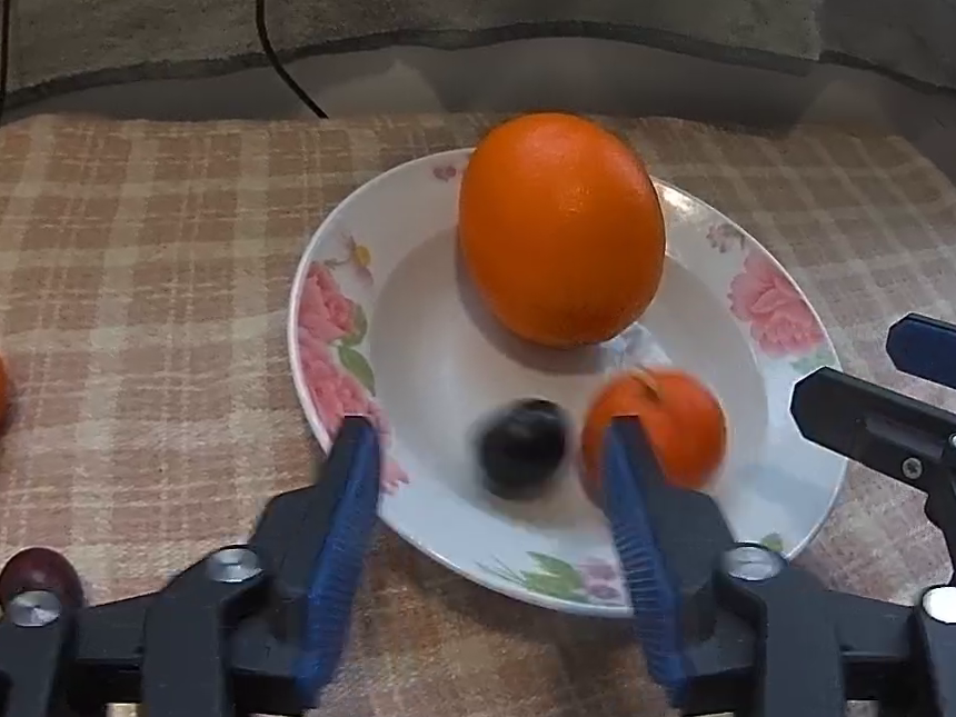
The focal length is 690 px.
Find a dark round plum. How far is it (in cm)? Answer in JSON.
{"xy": [519, 445], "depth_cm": 17.7}
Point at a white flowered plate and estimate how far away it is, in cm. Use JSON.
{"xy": [390, 335], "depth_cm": 20.7}
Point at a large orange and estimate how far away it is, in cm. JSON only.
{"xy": [563, 225], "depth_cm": 19.6}
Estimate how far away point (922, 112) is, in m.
0.487
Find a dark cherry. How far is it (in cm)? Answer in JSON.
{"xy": [32, 570], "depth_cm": 12.5}
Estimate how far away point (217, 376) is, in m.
0.198
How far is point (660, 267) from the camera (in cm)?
21.0
